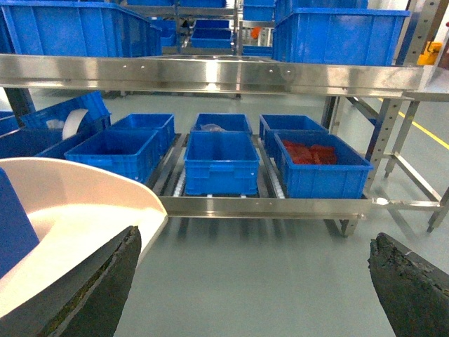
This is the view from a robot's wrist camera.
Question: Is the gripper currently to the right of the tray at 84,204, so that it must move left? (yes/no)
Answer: yes

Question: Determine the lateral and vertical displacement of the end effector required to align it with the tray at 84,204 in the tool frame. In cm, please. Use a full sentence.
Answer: To center the tray at 84,204 on the tool axis, the gripper moves 16.4 centimetres left and 10.4 centimetres down.

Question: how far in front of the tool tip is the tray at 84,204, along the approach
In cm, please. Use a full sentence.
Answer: The approach-axis offset between the TCP and the tray at 84,204 is 15.4 centimetres.

